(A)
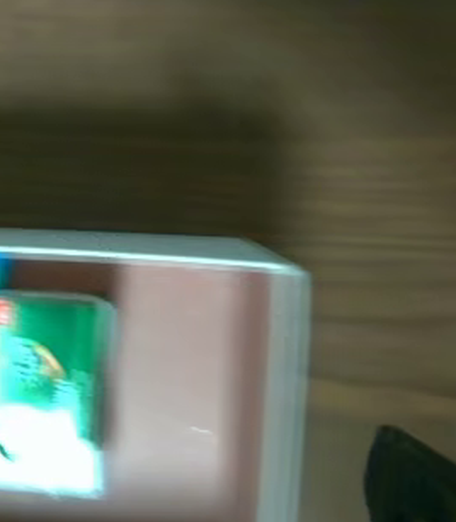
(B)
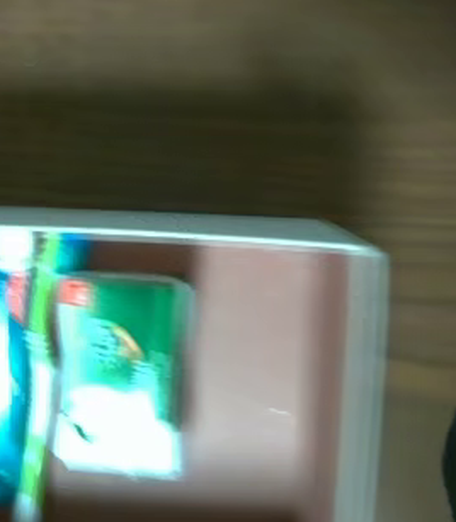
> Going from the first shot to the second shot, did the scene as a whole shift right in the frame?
Yes
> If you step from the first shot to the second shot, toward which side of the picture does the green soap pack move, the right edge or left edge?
Right edge
